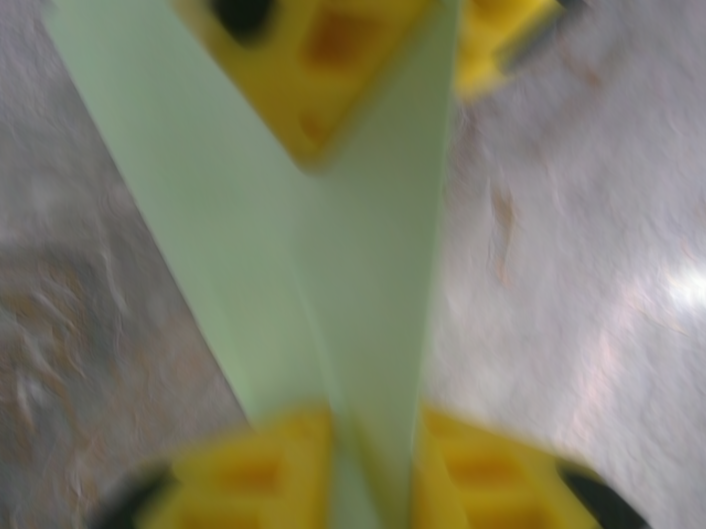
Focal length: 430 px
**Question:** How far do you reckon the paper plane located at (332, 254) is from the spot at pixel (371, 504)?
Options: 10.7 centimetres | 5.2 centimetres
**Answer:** 5.2 centimetres

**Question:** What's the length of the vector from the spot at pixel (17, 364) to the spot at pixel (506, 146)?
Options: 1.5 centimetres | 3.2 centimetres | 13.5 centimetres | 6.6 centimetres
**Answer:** 13.5 centimetres

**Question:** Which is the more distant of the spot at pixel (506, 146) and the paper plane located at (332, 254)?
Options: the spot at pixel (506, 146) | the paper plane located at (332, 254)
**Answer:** the spot at pixel (506, 146)

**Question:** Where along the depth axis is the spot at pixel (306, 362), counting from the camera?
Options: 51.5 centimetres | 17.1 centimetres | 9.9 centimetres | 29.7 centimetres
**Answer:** 9.9 centimetres

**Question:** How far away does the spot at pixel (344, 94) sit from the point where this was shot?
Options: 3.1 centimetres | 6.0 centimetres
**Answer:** 6.0 centimetres

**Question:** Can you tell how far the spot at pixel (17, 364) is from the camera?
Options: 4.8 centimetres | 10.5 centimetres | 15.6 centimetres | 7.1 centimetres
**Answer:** 10.5 centimetres

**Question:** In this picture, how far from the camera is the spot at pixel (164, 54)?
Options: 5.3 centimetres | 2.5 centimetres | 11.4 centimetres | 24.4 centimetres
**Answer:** 11.4 centimetres

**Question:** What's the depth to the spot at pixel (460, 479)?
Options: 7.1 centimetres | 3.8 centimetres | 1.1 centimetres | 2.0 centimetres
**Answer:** 7.1 centimetres

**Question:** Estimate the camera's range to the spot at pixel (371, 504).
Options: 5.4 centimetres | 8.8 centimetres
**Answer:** 8.8 centimetres

